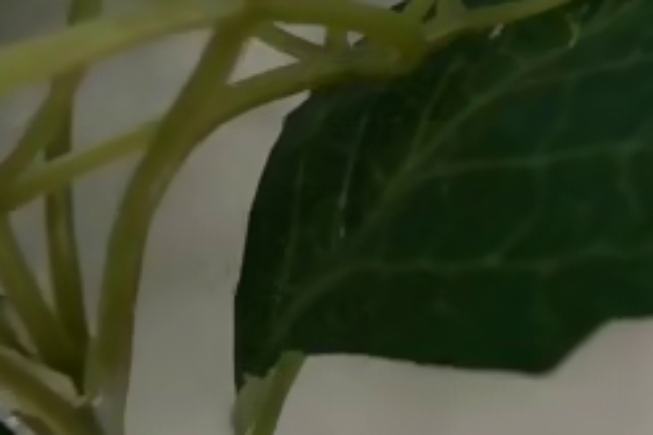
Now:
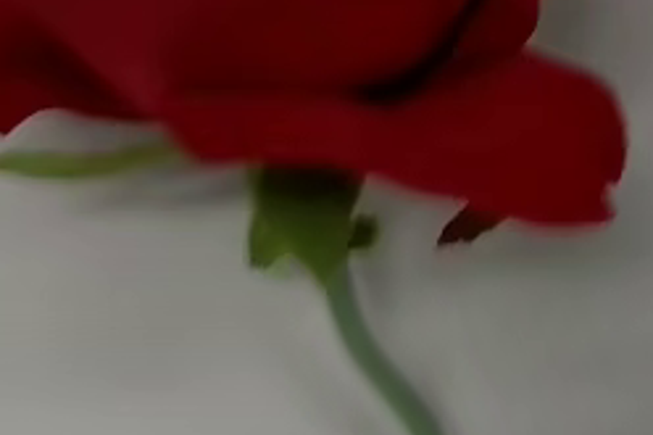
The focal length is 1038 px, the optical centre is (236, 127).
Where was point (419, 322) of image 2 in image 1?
out of view
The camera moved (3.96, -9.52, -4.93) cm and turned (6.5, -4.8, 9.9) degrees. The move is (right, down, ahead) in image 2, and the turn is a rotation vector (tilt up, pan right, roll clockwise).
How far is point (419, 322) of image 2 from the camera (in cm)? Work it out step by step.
Same point in image 1: out of view, so can't triangulate
Depth: about 16.0 cm
